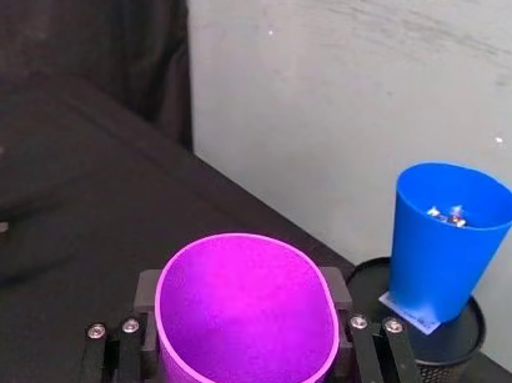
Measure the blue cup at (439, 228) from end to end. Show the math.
Real size ≈ 9.3 cm
Opposite edges: (395, 303), (474, 170)
Size in pixels = √((474 - 395)² + (303 - 170)²) = 155 px
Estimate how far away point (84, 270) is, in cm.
46.2
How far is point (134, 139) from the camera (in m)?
0.675
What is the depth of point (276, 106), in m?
0.897
